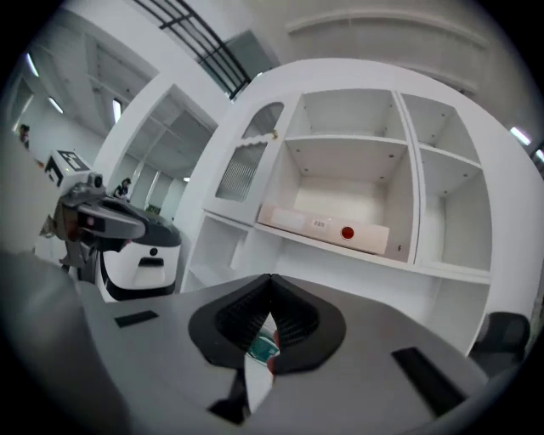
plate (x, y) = No plate in view.
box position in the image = column 327, row 228
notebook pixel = Not in frame.
